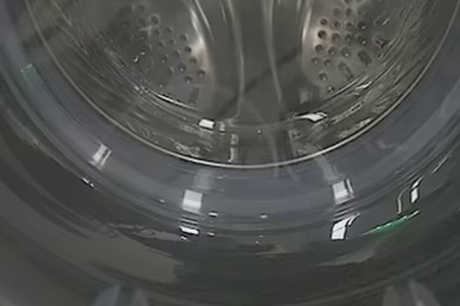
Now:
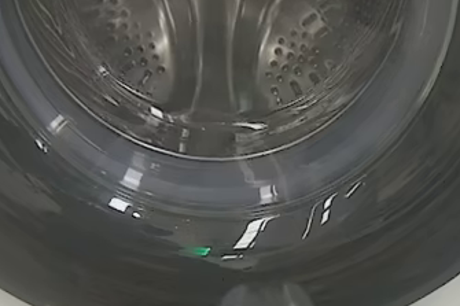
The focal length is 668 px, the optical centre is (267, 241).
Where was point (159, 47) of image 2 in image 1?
[196, 49]
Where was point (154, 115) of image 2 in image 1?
[202, 127]
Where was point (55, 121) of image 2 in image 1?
[98, 153]
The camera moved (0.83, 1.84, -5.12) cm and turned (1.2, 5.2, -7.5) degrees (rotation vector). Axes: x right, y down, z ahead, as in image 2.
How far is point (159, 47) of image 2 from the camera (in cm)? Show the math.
Same point in image 1: (196, 49)
Lens distortion: small
Corrected for the turn = (196, 49) rotated by (-1.2, -5.2, 7.5) degrees = (160, 50)
Parallax in y = 50 - 47 = 3 px, too small to triangulate
Estimated depth ≈ 47.0 cm
